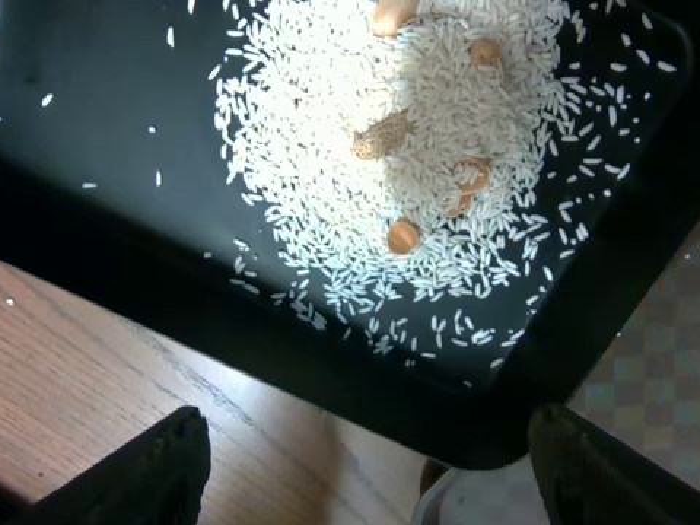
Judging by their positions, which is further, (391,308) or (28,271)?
(391,308)

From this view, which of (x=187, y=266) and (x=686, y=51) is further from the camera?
(x=187, y=266)

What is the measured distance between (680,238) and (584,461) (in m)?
0.11

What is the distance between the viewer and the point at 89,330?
23.0 centimetres

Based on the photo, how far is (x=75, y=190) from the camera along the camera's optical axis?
0.21 metres

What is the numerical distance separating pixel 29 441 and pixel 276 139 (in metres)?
0.21

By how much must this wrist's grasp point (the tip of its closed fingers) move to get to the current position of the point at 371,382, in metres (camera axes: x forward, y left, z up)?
(0.103, -0.007, -0.016)

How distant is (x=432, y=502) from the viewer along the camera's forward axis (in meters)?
0.22

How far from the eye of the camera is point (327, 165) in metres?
0.19

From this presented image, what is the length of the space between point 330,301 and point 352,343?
0.02 metres

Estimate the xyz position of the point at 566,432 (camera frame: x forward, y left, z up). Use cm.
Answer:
(8.2, -3.8, -3.0)

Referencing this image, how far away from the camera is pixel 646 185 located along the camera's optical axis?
17.0 cm

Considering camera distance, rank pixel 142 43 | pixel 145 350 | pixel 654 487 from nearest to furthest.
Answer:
1. pixel 654 487
2. pixel 142 43
3. pixel 145 350

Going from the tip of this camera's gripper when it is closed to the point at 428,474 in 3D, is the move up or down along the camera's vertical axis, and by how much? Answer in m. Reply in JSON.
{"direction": "down", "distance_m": 0.070}

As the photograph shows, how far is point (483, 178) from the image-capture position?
0.18 m

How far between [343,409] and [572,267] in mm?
107

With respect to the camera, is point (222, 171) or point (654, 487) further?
point (222, 171)

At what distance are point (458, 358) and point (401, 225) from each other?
0.215ft

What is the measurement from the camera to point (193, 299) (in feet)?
0.65

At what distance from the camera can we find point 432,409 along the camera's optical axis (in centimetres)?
19.9

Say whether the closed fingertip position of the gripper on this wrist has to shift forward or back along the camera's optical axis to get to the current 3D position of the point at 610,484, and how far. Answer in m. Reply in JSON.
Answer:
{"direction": "back", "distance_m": 0.028}

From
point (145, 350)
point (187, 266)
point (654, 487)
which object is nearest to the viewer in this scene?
point (654, 487)

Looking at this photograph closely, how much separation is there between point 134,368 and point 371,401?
12.3 centimetres

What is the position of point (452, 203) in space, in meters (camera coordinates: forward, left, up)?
(0.186, -0.041, 0.023)

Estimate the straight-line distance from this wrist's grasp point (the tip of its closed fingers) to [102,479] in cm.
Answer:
4.7

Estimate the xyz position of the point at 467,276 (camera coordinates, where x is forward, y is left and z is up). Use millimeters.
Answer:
(196, -49, -6)

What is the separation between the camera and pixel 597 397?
0.676 feet
